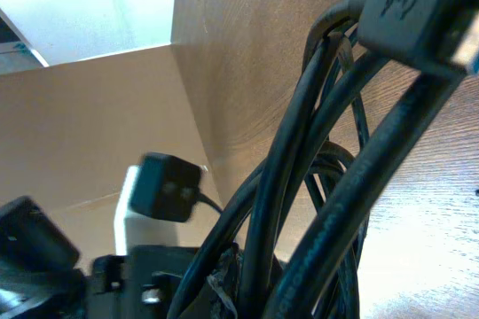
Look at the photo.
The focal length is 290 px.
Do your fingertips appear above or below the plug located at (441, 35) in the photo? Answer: Below.
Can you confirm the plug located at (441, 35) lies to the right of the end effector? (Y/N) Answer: Y.
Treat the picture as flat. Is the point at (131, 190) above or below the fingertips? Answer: Above.
